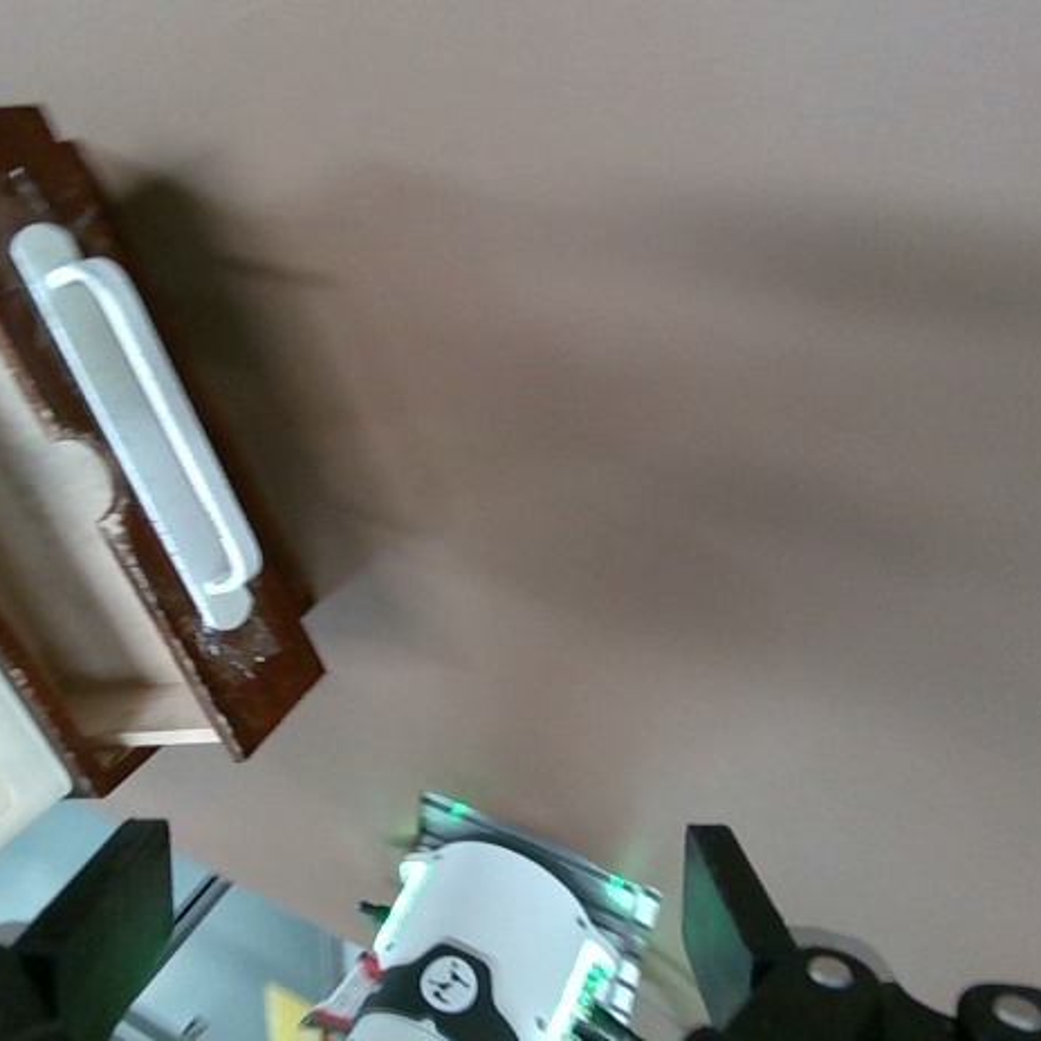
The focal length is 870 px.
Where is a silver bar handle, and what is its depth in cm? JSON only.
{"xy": [140, 445], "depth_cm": 41.8}
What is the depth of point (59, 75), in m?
0.524
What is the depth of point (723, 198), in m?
0.400
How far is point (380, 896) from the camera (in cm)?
84.7
